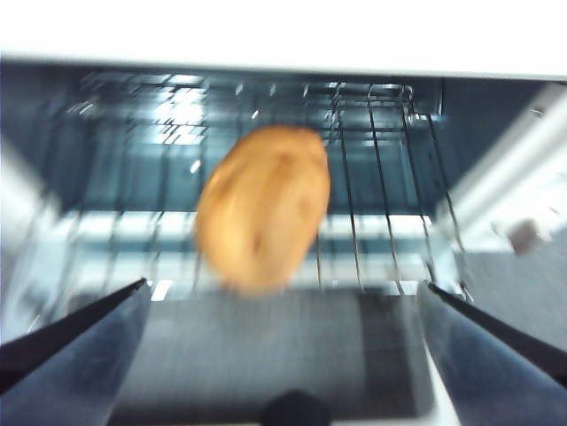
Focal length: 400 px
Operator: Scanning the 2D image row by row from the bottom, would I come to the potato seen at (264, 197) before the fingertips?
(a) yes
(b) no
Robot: b
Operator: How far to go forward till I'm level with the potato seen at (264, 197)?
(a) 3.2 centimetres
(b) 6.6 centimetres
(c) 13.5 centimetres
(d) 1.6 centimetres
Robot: b
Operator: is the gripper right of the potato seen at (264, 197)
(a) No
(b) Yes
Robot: b
